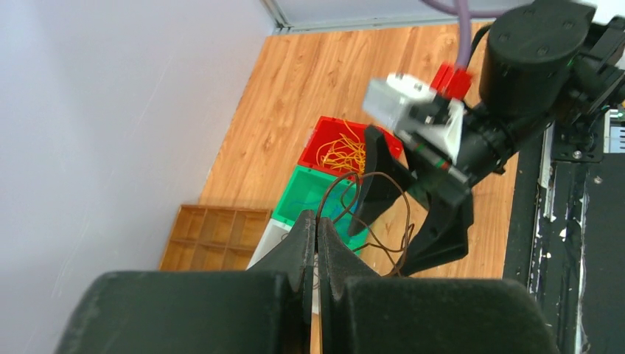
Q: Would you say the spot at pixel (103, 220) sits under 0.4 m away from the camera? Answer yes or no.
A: no
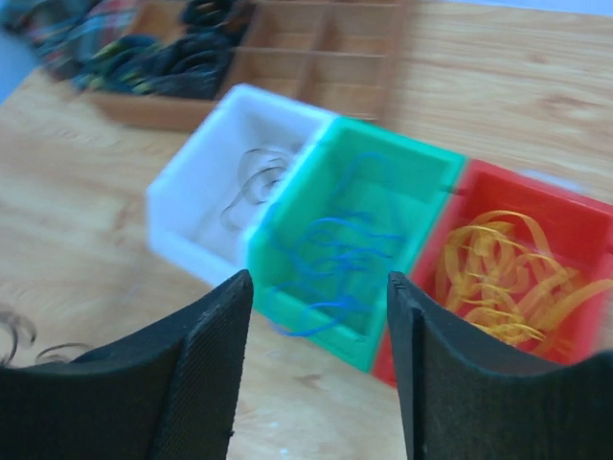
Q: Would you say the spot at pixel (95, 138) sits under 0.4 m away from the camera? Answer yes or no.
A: no
